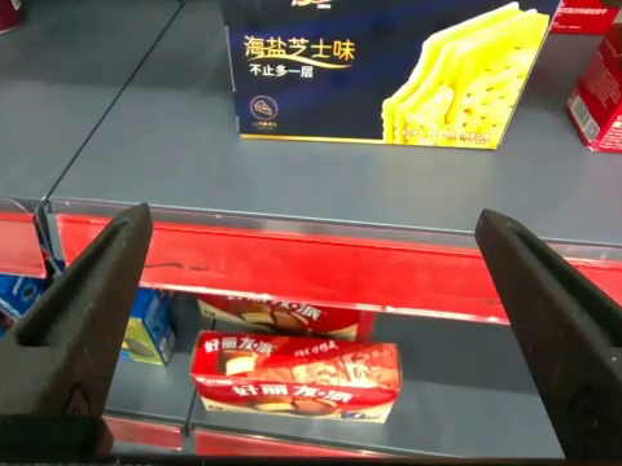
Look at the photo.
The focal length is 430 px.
[request] What's the biggest dimension of the red box near x=296, y=376? Answer in inches. A rough figure will do.
[reply] 10 inches
[request] Could you check which is nearer to the camera, the red box near x=296, y=376 or the navy box near x=385, y=65?
[reply] the navy box
